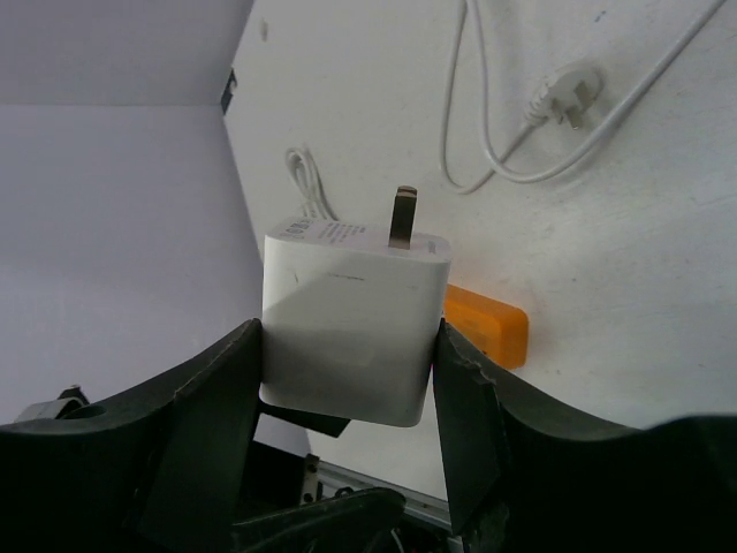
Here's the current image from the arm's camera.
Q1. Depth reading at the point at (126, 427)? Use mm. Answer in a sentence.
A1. The depth of the point at (126, 427) is 64mm.

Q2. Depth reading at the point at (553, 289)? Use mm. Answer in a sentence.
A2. The depth of the point at (553, 289) is 322mm.

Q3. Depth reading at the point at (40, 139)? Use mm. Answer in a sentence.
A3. The depth of the point at (40, 139) is 755mm.

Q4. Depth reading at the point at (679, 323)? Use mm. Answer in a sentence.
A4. The depth of the point at (679, 323) is 254mm.

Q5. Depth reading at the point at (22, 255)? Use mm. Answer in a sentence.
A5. The depth of the point at (22, 255) is 712mm.

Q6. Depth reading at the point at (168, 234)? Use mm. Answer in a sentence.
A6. The depth of the point at (168, 234) is 828mm.

